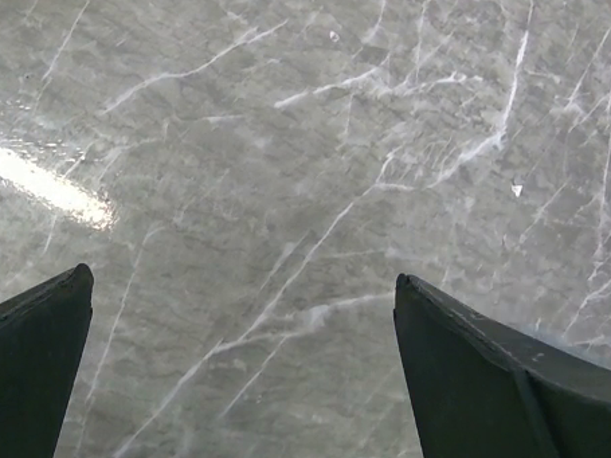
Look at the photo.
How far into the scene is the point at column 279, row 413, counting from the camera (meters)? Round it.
0.31 meters.
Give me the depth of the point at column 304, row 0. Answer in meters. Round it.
I'd say 0.34 meters.
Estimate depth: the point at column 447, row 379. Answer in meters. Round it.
Depth: 0.11 meters.
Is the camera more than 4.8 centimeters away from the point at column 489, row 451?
yes
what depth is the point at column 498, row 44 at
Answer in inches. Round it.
I'd estimate 16 inches.
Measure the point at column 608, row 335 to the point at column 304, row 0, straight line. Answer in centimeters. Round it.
Estimated: 34 centimeters.
